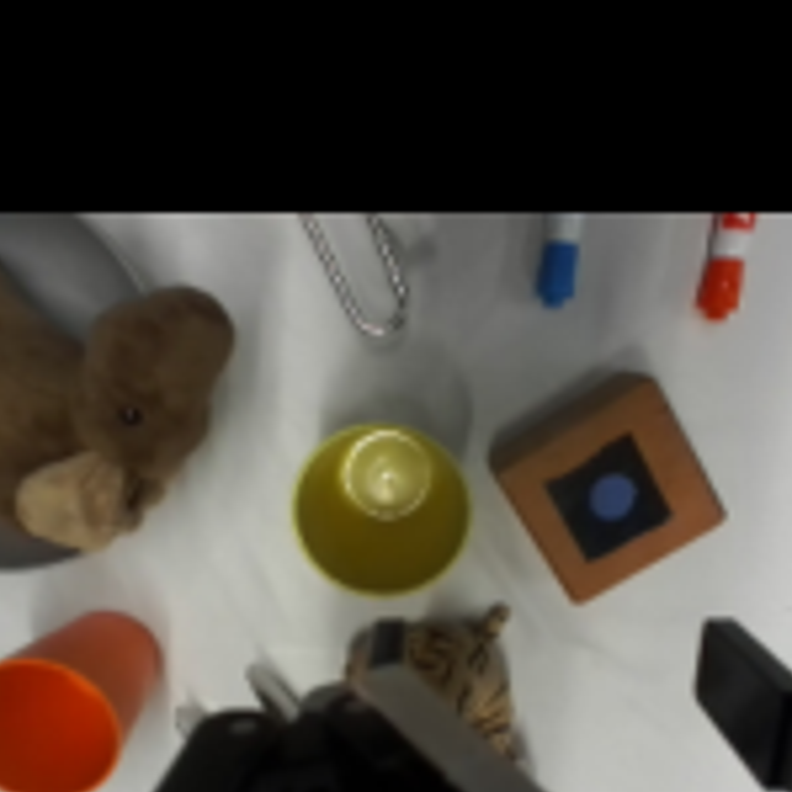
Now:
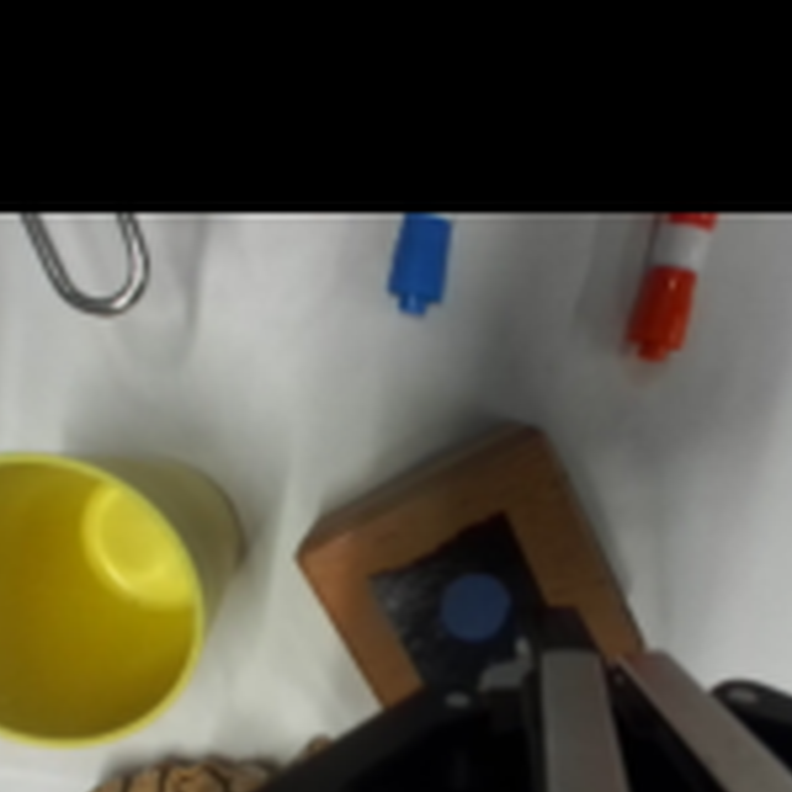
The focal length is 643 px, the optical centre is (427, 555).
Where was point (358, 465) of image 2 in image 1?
[518, 412]
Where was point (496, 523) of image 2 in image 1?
[625, 440]
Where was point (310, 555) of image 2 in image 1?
[504, 473]
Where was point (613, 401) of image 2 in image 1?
[689, 351]
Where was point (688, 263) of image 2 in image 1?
[738, 254]
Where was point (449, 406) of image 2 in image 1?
[577, 366]
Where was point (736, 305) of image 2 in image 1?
[770, 277]
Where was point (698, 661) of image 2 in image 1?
[756, 527]
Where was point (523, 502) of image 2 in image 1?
[642, 424]
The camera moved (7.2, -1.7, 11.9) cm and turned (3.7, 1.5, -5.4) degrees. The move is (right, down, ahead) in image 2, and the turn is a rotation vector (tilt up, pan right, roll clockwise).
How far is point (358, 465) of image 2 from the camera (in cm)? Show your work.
In image 1: (518, 412)
Lens distortion: small
With the camera's turn undone = (518, 412) rotated by (-3.7, -1.5, 5.4) degrees = (511, 464)
Shift in x = 511 - 358 = 153 px
Pixels from centre = 511 - 427 = 84 px
Depth = (focal length * move right - pixels from centre * move ahead) / shift = (643 * 7.2 - 84 * 11.9) / 153 = (4629.6 - 999.6) / 153 = 3630 / 153 = 23.7 cm
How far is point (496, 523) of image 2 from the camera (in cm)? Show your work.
In image 1: (625, 440)
Lens distortion: small
With the camera's turn undone = (625, 440) rotated by (-3.7, -1.5, 5.4) degrees = (613, 501)
Shift in x = 613 - 496 = 117 px
Pixels from centre = 613 - 427 = 186 px
Depth = (focal length * move right - pixels from centre * move ahead) / shift = (643 * 7.2 - 186 * 11.9) / 117 = (4629.6 - 2213.4) / 117 = 2416.2 / 117 = 20.7 cm
